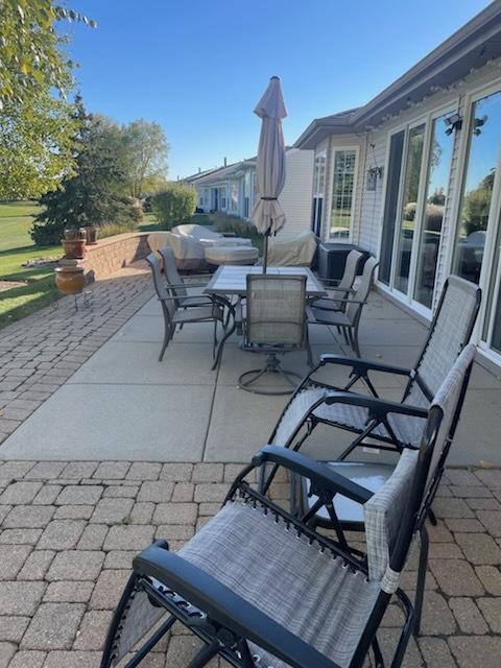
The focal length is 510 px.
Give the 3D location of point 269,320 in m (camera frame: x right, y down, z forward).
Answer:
(0.16, -0.11, 4.20)

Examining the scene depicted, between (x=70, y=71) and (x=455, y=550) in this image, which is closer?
(x=455, y=550)

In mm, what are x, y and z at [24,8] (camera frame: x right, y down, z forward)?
(-1387, -1996, 3113)

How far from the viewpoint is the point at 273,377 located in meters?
4.54

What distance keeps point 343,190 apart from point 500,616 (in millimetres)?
9866

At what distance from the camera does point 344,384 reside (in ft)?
14.3

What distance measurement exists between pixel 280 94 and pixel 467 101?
2.16 metres

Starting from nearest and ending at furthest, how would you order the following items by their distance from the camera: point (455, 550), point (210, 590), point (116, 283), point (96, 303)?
point (210, 590) < point (455, 550) < point (96, 303) < point (116, 283)

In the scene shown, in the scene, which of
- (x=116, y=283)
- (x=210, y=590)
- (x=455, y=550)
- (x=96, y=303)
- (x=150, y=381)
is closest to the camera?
(x=210, y=590)

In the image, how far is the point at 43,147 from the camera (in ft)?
28.1

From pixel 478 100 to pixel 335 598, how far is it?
533 cm

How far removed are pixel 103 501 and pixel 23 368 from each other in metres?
2.50

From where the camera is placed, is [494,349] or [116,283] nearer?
[494,349]

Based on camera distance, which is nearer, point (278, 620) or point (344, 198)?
point (278, 620)

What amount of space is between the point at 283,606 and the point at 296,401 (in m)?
1.34

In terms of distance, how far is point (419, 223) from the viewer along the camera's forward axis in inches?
272

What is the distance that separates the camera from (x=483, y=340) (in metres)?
4.98

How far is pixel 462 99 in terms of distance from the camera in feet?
18.1

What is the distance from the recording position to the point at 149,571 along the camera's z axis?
1.30m

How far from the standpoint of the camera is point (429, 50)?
5.00 m

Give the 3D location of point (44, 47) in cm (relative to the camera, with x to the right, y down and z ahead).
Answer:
(-165, -229, 406)

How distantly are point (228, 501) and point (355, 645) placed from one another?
72 cm

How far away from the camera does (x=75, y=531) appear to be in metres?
2.37
